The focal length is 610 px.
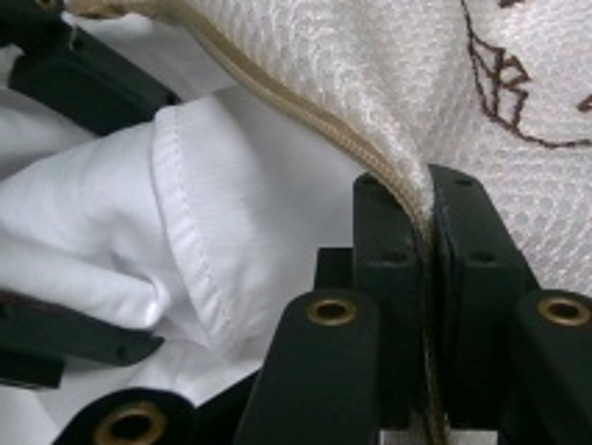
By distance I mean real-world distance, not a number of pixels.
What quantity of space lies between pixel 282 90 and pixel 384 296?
0.048 m

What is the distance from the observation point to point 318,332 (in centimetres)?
6.9

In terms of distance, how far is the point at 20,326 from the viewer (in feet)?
0.333

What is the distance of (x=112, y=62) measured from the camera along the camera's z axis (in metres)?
0.130

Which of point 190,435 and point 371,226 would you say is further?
point 371,226

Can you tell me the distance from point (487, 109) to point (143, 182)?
93mm

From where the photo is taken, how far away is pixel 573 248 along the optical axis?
14.6 centimetres

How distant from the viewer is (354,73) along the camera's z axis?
10.4cm

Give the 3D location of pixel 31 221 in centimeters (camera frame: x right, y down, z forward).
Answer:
(-5.5, -0.1, 13.5)

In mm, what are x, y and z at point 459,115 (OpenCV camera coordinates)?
(44, -29, 157)

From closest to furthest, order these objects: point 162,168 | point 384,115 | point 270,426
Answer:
point 270,426, point 384,115, point 162,168

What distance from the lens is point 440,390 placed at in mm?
85

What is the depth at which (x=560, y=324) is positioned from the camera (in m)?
0.068

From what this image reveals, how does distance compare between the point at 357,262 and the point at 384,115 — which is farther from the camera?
the point at 384,115

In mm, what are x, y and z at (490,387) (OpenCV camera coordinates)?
(26, 22, 80)

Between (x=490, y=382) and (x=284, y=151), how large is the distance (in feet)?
0.195

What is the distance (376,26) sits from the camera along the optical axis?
13.7 centimetres

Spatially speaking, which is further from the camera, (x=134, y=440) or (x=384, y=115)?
(x=384, y=115)

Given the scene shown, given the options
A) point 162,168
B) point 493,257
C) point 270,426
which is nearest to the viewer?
point 270,426

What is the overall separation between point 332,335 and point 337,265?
2.4cm

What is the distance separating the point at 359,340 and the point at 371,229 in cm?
2.5

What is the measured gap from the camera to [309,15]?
0.358 feet
